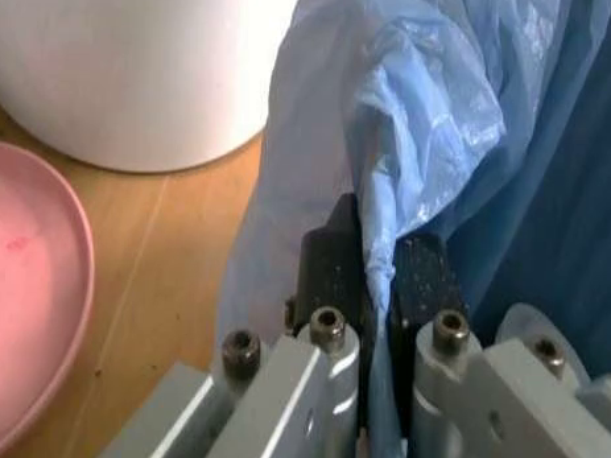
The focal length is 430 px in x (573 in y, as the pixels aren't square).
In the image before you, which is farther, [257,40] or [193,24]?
[257,40]

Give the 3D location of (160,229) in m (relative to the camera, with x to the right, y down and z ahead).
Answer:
(-0.132, 0.000, 0.398)

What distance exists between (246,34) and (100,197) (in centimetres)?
17.5

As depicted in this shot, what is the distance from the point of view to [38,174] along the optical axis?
37.4 centimetres

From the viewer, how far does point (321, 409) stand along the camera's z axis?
84 millimetres

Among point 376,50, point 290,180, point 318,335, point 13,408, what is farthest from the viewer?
point 13,408

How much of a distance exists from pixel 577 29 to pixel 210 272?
0.308 m

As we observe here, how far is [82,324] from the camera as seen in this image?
33.0cm

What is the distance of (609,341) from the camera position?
0.227 metres

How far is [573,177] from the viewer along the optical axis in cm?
20.9

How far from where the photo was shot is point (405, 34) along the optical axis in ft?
0.378

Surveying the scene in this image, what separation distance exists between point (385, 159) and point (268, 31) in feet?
0.984

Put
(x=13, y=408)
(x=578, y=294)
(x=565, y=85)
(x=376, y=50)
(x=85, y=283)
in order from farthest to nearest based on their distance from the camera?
(x=85, y=283) → (x=13, y=408) → (x=578, y=294) → (x=565, y=85) → (x=376, y=50)

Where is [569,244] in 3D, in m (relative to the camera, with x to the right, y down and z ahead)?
(0.148, 0.007, 0.230)

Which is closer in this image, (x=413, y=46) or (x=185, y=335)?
(x=413, y=46)

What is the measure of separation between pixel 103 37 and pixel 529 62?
301mm

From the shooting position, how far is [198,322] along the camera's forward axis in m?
0.366

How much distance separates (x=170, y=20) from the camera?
1.068 feet

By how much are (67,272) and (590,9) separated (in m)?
0.377

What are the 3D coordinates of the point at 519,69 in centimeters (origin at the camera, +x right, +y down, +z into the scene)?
(7.3, -4.1, 14.1)

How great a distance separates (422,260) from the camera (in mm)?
105

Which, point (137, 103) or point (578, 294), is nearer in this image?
point (578, 294)

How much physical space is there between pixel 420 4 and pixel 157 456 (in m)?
0.106
